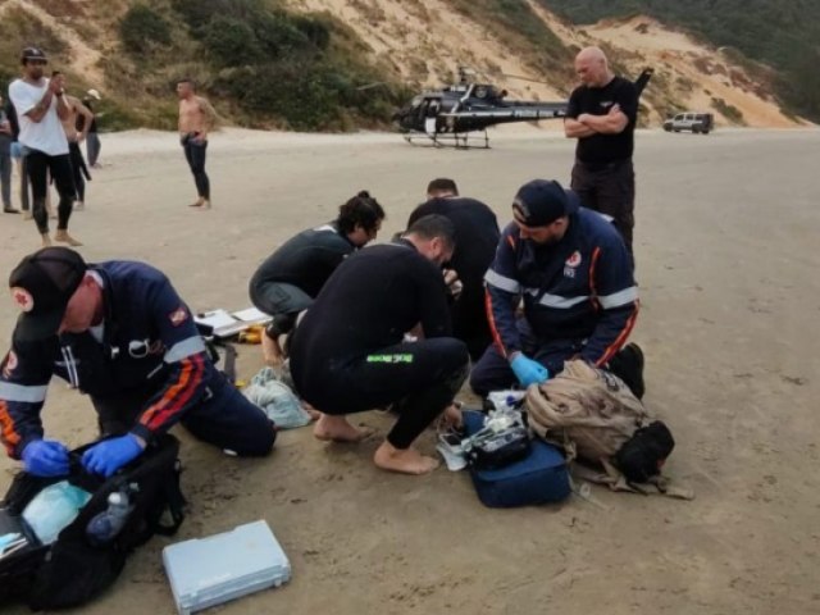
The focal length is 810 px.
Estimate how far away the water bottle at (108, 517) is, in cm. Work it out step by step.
Edges: (128, 493), (92, 542)
Actual span ≈ 20.5 cm
Span in pixels = √((128 - 92)² + (542 - 493)²) = 61 px
Depth = focal length × actual span / span in pixels = 810 × 20.5 / 61 = 272.2 cm
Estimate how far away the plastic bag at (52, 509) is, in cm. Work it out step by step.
Edges: (88, 491), (40, 544)
Actual span ≈ 23.7 cm
Span in pixels = √((88 - 40)² + (544 - 491)²) = 72 px
Depth = focal length × actual span / span in pixels = 810 × 23.7 / 72 = 266.6 cm
